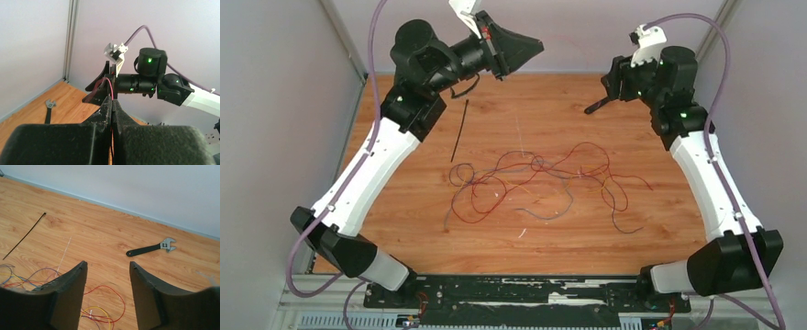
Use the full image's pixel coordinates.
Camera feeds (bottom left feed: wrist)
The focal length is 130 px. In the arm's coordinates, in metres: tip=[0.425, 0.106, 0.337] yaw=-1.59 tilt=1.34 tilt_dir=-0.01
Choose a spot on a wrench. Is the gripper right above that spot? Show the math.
Wrench: at (150, 248)
Going straight down, the gripper lands at: (110, 296)
Error right in the picture ≈ 0.148 m
Error up in the picture ≈ 0.167 m
Picture right, in the arm's axes = (cos(yaw), sin(yaw)) = (cos(-1.59), sin(-1.59)) = (-0.019, -1.000)
Picture up, in the arm's axes = (-sin(yaw), cos(yaw)) = (1.000, -0.019)
Move = error right × picture right + error up × picture up = 0.148 × (-0.019, -1.000) + 0.167 × (1.000, -0.019) = (0.164, -0.151) m
Goal = tip + move = (0.425, 0.106) + (0.164, -0.151) = (0.589, -0.045) m
Distance to move = √(0.164² + (-0.151)²) = 0.223 m
Lined up (within 0.02 m)? 0.223 ≥ 0.02, so no
